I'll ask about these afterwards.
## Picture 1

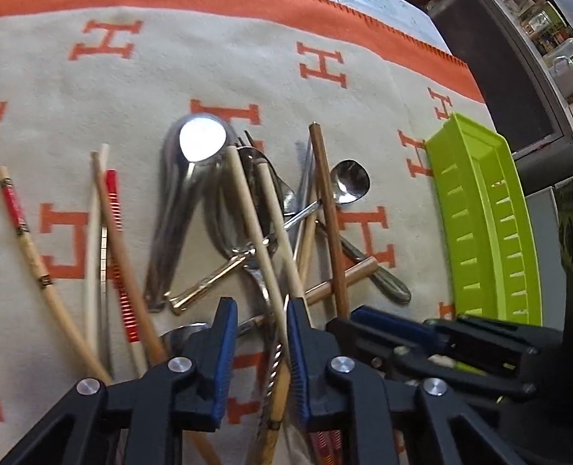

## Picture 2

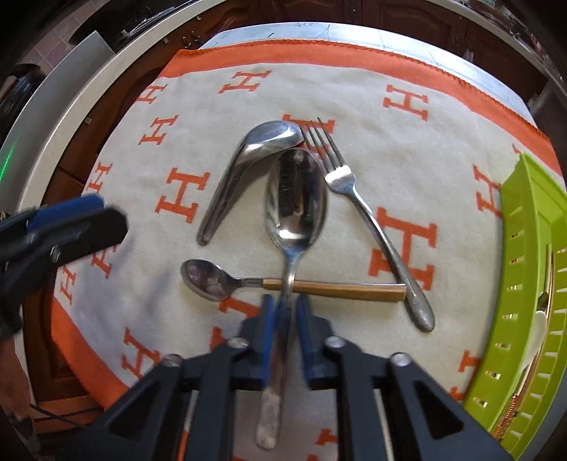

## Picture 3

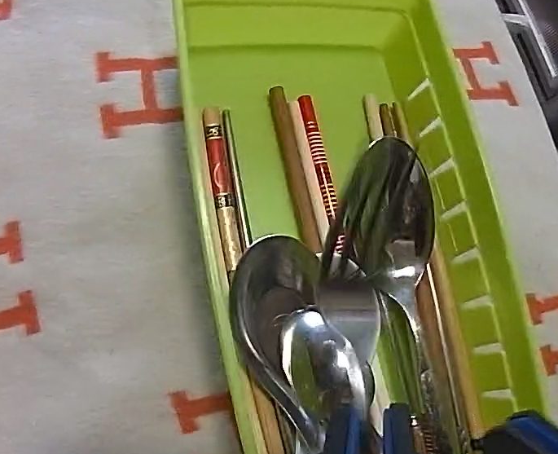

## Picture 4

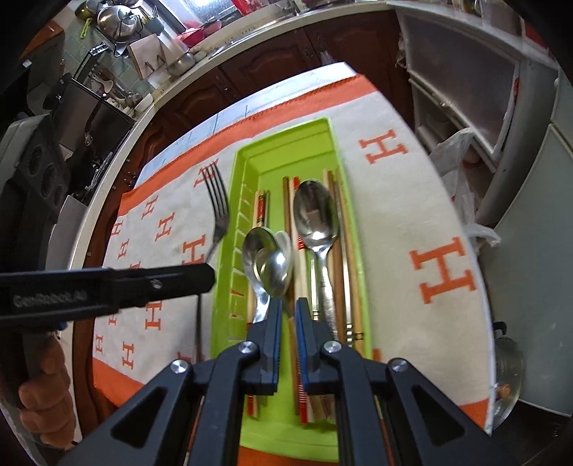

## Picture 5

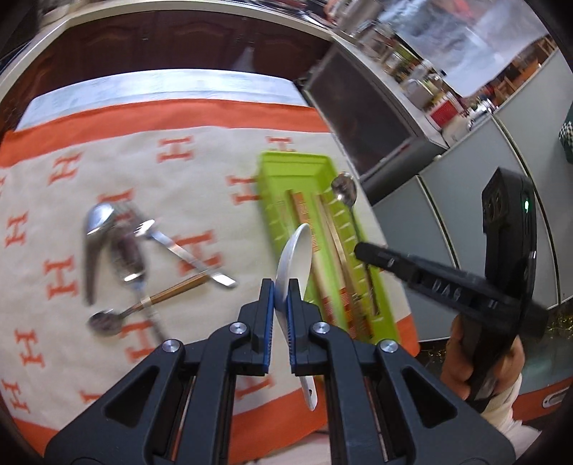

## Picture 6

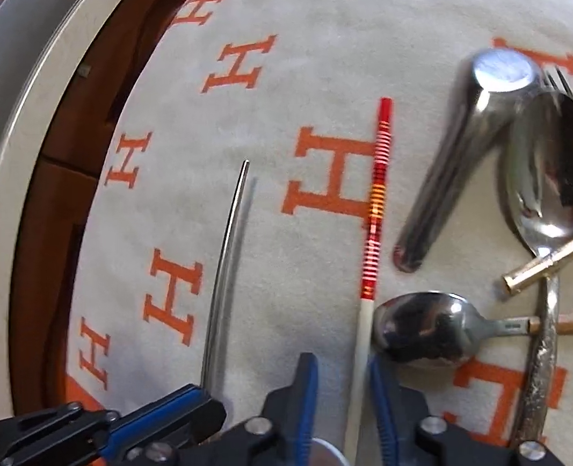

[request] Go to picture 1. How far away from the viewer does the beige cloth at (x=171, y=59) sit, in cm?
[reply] Roughly 17.4 cm
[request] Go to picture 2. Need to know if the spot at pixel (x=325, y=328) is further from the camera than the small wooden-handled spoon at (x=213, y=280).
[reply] No
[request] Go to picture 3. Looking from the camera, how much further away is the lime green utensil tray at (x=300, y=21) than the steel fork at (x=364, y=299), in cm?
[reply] Roughly 3.7 cm
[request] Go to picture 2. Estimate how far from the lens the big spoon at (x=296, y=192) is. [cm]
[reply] Roughly 12.0 cm
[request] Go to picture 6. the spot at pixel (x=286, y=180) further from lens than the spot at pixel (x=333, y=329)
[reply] Yes
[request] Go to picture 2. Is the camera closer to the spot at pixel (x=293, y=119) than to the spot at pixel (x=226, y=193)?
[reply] No
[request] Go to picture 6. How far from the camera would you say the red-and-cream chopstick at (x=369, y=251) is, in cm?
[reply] Roughly 12.4 cm
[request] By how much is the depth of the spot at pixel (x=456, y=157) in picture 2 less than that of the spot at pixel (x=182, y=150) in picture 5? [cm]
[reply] 14.1 cm
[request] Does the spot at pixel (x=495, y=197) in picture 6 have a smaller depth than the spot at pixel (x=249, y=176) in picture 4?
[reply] Yes
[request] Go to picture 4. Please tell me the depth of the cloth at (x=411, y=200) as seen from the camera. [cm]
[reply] Roughly 17.1 cm
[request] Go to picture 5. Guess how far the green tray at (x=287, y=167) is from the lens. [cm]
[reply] Roughly 30.7 cm
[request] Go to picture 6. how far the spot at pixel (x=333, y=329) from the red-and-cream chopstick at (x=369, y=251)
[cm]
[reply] Roughly 3.5 cm
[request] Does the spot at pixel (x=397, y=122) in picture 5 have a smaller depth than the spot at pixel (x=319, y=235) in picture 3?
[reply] No
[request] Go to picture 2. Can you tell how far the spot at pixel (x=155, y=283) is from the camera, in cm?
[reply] Roughly 14.6 cm
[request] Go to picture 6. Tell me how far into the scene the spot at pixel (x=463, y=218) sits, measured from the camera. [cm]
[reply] Roughly 11.2 cm
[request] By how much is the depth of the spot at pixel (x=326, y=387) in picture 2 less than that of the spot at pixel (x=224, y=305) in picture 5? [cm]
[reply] 15.2 cm
